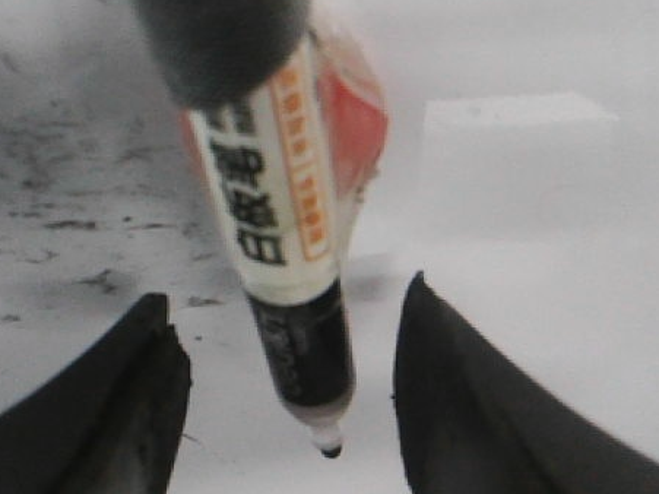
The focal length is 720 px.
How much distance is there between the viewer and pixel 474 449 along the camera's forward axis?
81mm

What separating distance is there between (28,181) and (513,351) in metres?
0.102

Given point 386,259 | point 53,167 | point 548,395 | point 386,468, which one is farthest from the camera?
point 386,468

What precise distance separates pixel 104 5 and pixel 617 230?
9.2 centimetres

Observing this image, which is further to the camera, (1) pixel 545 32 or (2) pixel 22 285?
(2) pixel 22 285

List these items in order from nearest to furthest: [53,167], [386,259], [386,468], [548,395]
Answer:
[548,395]
[53,167]
[386,259]
[386,468]

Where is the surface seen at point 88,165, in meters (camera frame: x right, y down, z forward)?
(-0.038, -0.013, 0.113)

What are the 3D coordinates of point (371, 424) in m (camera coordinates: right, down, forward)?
(0.010, 0.042, 0.179)

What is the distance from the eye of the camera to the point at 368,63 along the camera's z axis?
0.100 metres

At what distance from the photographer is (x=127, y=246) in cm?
12.8

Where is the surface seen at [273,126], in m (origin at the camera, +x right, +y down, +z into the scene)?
(-0.006, -0.013, 0.077)

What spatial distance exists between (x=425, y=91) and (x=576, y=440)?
5.2cm

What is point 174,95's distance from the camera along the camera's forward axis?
0.255 ft

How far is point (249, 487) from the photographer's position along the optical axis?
202mm

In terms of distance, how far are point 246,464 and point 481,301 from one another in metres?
0.083

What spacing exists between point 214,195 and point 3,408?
11.0 centimetres

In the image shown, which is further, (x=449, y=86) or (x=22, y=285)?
(x=22, y=285)

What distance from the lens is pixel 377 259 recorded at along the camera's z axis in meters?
0.133

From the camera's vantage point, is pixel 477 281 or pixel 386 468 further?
pixel 386 468

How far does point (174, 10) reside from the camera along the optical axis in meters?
0.067

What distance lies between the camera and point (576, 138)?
112 mm

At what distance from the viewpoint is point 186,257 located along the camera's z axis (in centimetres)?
13.1
